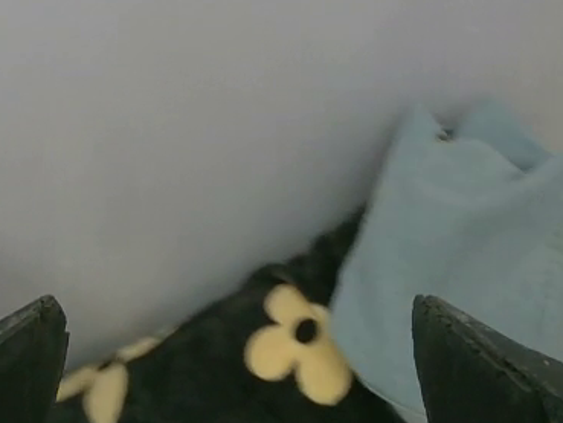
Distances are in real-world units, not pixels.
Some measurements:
Please estimate how far pixel [452, 101] lies from pixel [121, 77].
29.7 centimeters
Which is nearer to the camera, would you say: pixel [301, 2] or pixel [38, 348]?
pixel [38, 348]
How far off is pixel [301, 2] from pixel [453, 232]?
20.2 centimeters
Pixel [453, 232]: less than 30 centimeters from camera? (Y/N)
N
What's the depth to pixel [452, 101]?
55.4 centimeters
hey which is further back, pixel [121, 77] or pixel [336, 209]
pixel [336, 209]
